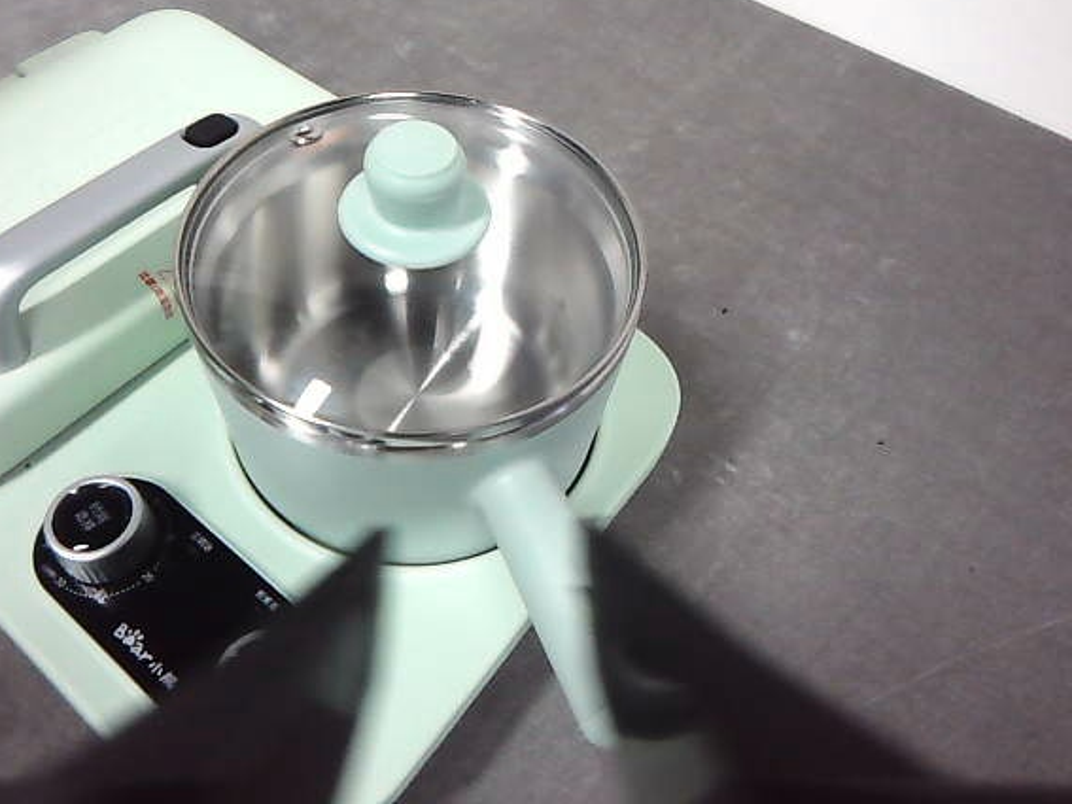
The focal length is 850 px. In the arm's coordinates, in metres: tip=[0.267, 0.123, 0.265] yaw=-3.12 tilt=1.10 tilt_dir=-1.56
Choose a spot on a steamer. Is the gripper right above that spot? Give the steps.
Steamer: pixel (432, 466)
Where the gripper would land: below the picture
Error right in the picture ~ -0.012 m
Error up in the picture ~ 0.083 m
Picture right, in the arm's axes = (cos(yaw), sin(yaw)) = (cos(-3.12), sin(-3.12)) = (-1.000, -0.022)
Picture up, in the arm's axes = (-sin(yaw), cos(yaw)) = (0.022, -1.000)
Move = error right * picture right + error up * picture up = -0.012 * (-1.000, -0.022) + 0.083 * (0.022, -1.000) = (0.014, -0.083) m
Goal = tip + move = (0.267, 0.123) + (0.014, -0.083) = (0.281, 0.040) m
Length of the move = sqrt(0.014**2 + (-0.083)**2) = 0.084 m
Lined up (within 0.02 m)? 0.084 >= 0.02, so no
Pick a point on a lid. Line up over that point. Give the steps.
Lid: pixel (413, 265)
Where the gripper would land: below the picture
Error right in the picture ~ -0.020 m
Error up in the picture ~ 0.134 m
Picture right, in the arm's axes = (cos(yaw), sin(yaw)) = (cos(-3.12), sin(-3.12)) = (-1.000, -0.022)
Picture up, in the arm's axes = (-sin(yaw), cos(yaw)) = (0.022, -1.000)
Move = error right * picture right + error up * picture up = -0.020 * (-1.000, -0.022) + 0.134 * (0.022, -1.000) = (0.023, -0.134) m
Goal = tip + move = (0.267, 0.123) + (0.023, -0.134) = (0.290, -0.011) m
Length of the move = sqrt(0.023**2 + (-0.134)**2) = 0.136 m
Already lined up (within 0.02 m)? 0.136 >= 0.02, so no
